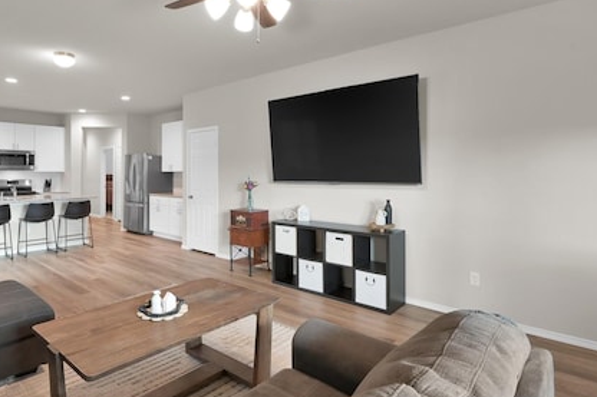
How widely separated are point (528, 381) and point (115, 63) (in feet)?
15.2

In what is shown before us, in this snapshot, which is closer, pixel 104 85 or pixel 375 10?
pixel 375 10

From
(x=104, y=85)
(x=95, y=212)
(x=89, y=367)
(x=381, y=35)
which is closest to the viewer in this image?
(x=89, y=367)

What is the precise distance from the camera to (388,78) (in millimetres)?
3952

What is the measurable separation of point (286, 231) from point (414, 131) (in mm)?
1744

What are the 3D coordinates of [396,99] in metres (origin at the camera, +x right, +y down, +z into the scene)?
(0.93, -0.98, 3.81)

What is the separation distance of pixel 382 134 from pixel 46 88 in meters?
4.98

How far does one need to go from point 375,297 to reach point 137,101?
17.4 ft

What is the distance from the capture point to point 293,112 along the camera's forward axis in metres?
4.53

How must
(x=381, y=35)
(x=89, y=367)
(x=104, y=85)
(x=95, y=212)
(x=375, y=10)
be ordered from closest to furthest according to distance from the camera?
(x=89, y=367) < (x=375, y=10) < (x=381, y=35) < (x=104, y=85) < (x=95, y=212)

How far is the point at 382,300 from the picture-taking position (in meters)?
3.79

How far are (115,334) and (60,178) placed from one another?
301 inches

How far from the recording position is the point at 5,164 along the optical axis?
6770 millimetres

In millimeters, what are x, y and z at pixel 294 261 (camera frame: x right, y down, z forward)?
(-80, 725, 4517)

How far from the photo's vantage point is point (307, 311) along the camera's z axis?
3.74 m

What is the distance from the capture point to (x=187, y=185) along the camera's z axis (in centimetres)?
617

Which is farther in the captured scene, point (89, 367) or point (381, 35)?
point (381, 35)

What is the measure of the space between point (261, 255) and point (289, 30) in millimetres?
3046

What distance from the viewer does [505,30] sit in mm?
3352

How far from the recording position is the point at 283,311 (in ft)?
12.2

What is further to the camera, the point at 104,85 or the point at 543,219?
the point at 104,85

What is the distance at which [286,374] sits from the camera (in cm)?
174

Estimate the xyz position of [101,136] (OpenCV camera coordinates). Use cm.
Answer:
(-525, -164, 929)
